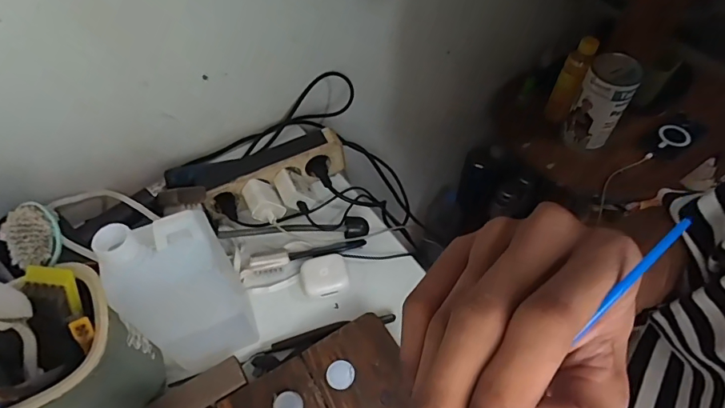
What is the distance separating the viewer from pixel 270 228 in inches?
21.51

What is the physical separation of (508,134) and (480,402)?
108.4 cm

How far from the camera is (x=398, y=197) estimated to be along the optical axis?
84.5cm

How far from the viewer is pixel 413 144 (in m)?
1.227

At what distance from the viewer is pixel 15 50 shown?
1.483 feet

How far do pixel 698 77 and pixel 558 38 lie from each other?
276 mm

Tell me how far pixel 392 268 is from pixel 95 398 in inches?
13.01

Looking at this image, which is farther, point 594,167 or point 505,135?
point 505,135

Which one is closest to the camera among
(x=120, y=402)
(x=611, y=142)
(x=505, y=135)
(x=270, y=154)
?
(x=120, y=402)

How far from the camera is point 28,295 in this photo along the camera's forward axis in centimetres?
35.0

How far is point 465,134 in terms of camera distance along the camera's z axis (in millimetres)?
1190

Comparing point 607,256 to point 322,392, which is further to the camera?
point 322,392

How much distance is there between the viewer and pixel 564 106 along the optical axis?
924 mm

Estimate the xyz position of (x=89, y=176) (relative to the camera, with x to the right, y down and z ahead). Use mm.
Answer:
(-356, -36, 584)

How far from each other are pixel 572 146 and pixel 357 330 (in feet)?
2.159

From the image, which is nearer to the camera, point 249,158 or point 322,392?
point 322,392

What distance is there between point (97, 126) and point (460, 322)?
555 mm

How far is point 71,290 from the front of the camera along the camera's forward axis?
1.208 feet

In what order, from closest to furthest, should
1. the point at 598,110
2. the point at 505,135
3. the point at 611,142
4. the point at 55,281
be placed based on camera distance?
the point at 55,281
the point at 598,110
the point at 611,142
the point at 505,135

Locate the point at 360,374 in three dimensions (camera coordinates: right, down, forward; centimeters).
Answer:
(-0.2, 16.7, 43.9)

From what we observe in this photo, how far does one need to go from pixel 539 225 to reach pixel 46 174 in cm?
59.2

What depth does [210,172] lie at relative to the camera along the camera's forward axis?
2.012 feet

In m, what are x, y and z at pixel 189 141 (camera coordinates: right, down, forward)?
(-0.248, -0.090, 0.641)
